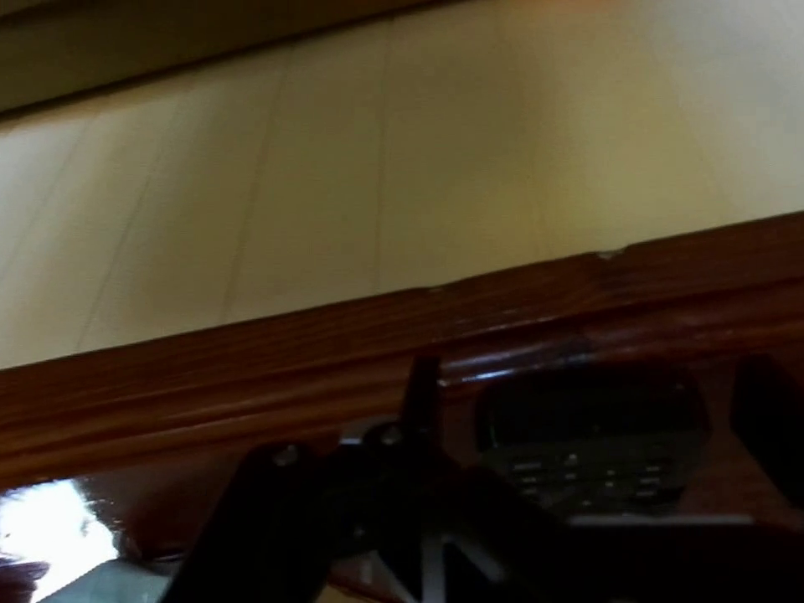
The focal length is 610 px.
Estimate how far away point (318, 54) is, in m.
0.468
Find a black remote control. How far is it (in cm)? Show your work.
Location: (600, 456)
Edge pixels: (475, 445), (708, 433)
Size in pixels = sqrt((708 - 475)**2 + (445 - 433)**2) = 233 px
True size ~ 6.0 cm
Distance = focal length * true size / size in pixels = 610 * 6.0 / 233 = 15.7 cm
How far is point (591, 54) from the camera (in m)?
0.398
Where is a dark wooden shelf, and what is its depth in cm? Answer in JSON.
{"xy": [190, 403], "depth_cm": 17.9}
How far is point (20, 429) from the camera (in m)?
0.187
